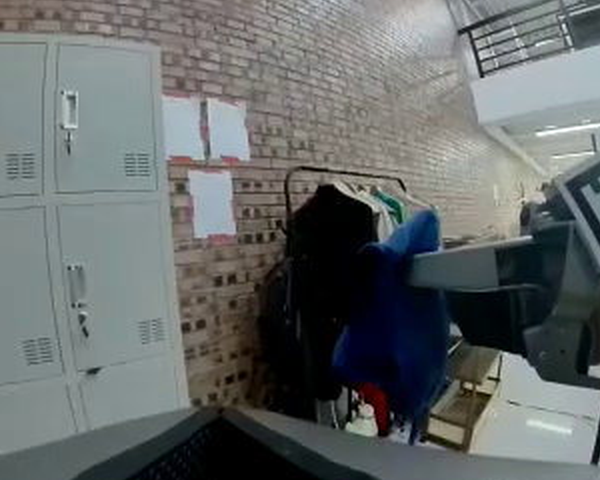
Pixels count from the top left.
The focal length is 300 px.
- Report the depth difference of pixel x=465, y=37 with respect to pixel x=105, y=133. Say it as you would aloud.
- three hundred forty-four centimetres
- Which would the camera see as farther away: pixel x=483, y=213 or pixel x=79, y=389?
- pixel x=483, y=213
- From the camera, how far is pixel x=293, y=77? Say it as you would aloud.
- one hundred sixty-seven centimetres
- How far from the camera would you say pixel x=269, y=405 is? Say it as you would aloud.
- one hundred fifty centimetres
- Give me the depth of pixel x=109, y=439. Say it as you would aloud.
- seven centimetres
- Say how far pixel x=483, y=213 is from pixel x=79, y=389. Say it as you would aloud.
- four hundred forty-three centimetres
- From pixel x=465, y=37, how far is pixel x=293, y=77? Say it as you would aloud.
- four hundred fifteen centimetres
